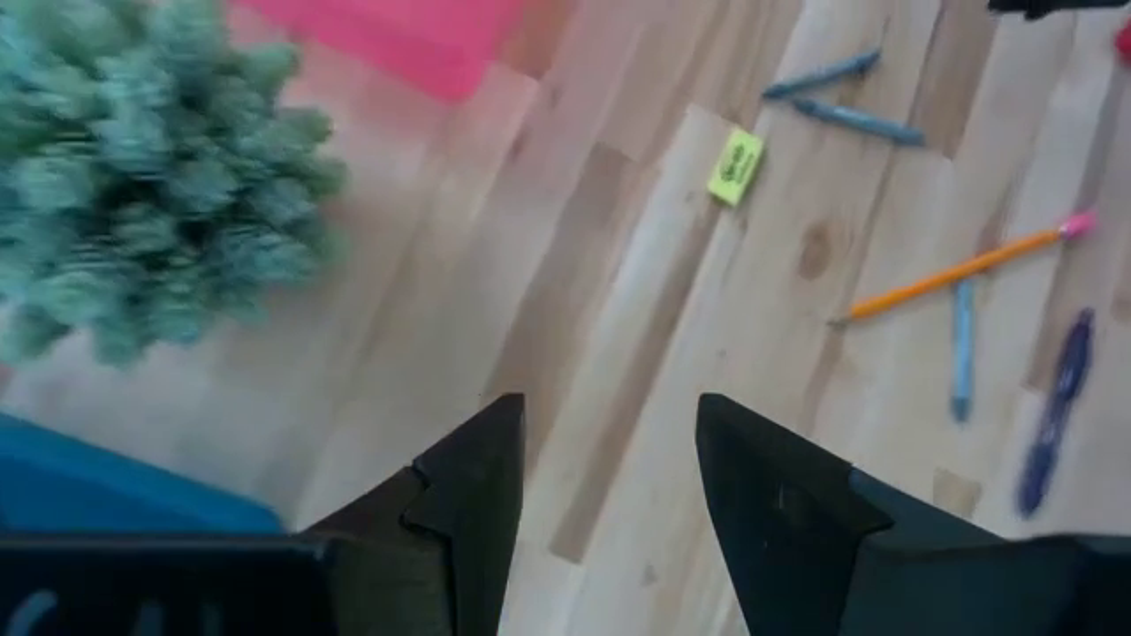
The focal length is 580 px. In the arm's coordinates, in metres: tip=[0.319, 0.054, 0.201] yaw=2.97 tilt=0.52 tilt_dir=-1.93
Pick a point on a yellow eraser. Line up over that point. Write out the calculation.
Yellow eraser: pixel (732, 175)
Where the gripper would land: (548, 421)
Offset right in the picture ≈ 0.110 m
Offset up in the picture ≈ 0.146 m
Picture right, in the arm's axes = (cos(yaw), sin(yaw)) = (cos(2.97), sin(2.97)) = (-0.985, 0.171)
Picture up, in the arm's axes = (-sin(yaw), cos(yaw)) = (-0.171, -0.985)
Move = offset right × picture right + offset up × picture up = 0.110 × (-0.985, 0.171) + 0.146 × (-0.171, -0.985) = (-0.133, -0.125) m
Target = tip + move = (0.319, 0.054) + (-0.133, -0.125) = (0.186, -0.071) m
Distance to move = √((-0.133)² + (-0.125)²) = 0.183 m
Already lined up (within 0.02 m)? 0.183 ≥ 0.02, so no
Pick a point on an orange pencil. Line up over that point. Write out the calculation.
Orange pencil: pixel (1082, 221)
Where the gripper would land: (548, 421)
Offset right in the picture ≈ 0.345 m
Offset up in the picture ≈ 0.126 m
Picture right, in the arm's axes = (cos(yaw), sin(yaw)) = (cos(2.97), sin(2.97)) = (-0.985, 0.171)
Picture up, in the arm's axes = (-sin(yaw), cos(yaw)) = (-0.171, -0.985)
Move = offset right × picture right + offset up × picture up = 0.345 × (-0.985, 0.171) + 0.126 × (-0.171, -0.985) = (-0.361, -0.065) m
Target = tip + move = (0.319, 0.054) + (-0.361, -0.065) = (-0.042, -0.011) m
Distance to move = √((-0.361)² + (-0.065)²) = 0.367 m
Already lined up (within 0.02 m)? 0.367 ≥ 0.02, so no
